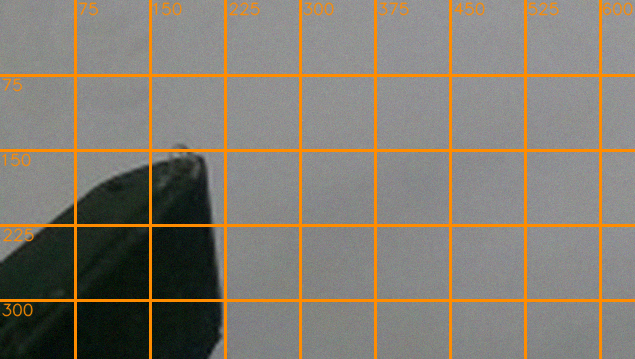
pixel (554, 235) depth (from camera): 18.6 cm
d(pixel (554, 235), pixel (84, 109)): 14.1 cm
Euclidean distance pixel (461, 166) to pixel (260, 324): 6.5 cm
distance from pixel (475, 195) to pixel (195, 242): 11.9 cm
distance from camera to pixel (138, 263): 8.1 cm
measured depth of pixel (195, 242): 9.3 cm
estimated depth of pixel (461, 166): 20.5 cm
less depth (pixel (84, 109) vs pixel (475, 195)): Pixel (475, 195)
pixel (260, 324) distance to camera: 18.7 cm
